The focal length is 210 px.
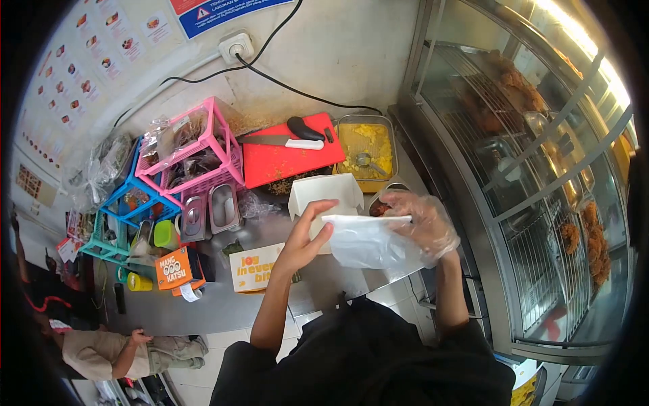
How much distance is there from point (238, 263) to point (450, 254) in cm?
50.8

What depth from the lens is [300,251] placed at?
312 mm

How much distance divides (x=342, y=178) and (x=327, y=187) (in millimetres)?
49

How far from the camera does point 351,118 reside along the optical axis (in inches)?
33.04

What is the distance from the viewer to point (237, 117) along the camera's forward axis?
0.666 m

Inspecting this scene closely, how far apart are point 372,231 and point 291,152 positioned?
1.565 feet

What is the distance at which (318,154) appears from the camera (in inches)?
27.18

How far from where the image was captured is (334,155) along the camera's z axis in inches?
26.96

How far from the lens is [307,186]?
0.598 m

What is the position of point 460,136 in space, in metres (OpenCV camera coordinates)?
(0.436, -0.207, 0.554)

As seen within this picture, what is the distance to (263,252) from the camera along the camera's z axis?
1.719ft

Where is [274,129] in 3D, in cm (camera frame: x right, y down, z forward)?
(-22.5, -30.3, 83.6)

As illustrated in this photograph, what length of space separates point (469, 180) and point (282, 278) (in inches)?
23.07

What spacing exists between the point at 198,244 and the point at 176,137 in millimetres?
446

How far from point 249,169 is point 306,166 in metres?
0.210

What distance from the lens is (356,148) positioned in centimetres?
77.3

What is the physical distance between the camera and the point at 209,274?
62.3 cm

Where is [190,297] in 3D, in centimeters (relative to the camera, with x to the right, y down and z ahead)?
(-47.3, 33.6, 54.6)
